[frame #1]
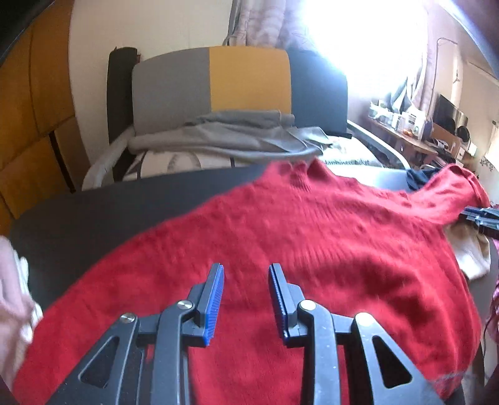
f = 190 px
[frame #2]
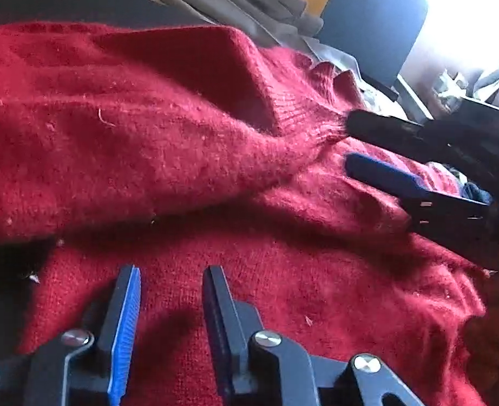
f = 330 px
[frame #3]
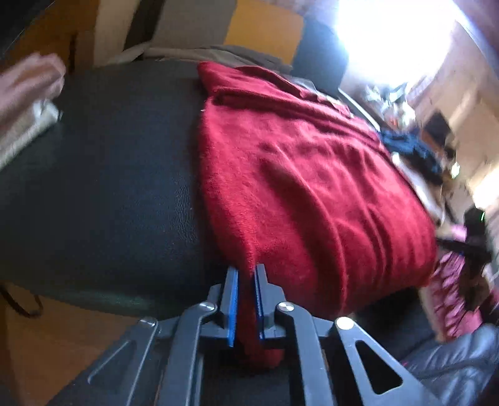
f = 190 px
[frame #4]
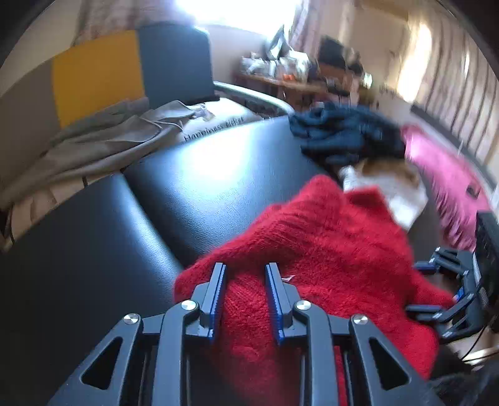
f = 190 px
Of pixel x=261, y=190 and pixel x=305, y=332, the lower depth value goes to pixel x=305, y=332.
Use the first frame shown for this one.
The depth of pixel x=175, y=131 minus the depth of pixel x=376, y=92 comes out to -33.0 centimeters.
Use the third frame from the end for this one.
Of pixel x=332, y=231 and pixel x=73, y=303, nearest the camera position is pixel x=73, y=303.
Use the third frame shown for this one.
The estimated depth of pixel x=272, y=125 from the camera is 22.8 centimeters.
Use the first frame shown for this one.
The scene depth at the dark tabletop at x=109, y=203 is 32.9 centimeters.
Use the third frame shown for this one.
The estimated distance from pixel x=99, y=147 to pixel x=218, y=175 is 12.6 centimeters.
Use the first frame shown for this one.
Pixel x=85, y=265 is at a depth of 21.9 centimeters.
